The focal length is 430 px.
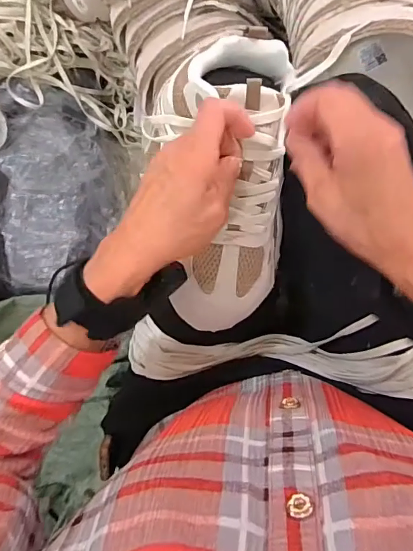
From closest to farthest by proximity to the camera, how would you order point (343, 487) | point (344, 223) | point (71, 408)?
point (343, 487), point (344, 223), point (71, 408)

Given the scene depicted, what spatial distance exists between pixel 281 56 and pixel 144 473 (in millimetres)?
325

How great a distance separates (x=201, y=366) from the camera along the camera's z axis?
0.425 m

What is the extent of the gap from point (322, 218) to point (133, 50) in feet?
1.155

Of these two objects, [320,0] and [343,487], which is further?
[320,0]

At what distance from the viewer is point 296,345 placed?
40.8 cm

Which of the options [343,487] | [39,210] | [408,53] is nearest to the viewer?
[343,487]

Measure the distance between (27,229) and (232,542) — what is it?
0.611 meters

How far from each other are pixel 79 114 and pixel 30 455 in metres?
0.597

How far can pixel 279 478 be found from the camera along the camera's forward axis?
0.230 meters

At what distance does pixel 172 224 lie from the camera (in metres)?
0.276

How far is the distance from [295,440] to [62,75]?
709 millimetres

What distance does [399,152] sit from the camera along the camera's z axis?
0.232 m

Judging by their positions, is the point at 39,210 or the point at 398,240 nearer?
the point at 398,240

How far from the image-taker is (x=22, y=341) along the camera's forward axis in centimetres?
29.8

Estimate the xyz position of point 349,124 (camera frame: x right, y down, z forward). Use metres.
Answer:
(0.081, -0.086, 0.228)

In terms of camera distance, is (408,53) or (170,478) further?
(408,53)

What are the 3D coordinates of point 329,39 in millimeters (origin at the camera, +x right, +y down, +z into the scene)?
(105, -202, 337)

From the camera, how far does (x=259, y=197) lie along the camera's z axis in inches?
13.36

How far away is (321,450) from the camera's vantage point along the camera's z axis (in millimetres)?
240

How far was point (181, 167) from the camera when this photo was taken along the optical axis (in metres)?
0.275

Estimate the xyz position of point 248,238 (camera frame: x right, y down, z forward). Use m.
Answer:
(0.036, -0.033, 0.351)

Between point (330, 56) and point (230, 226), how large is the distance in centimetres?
16.7
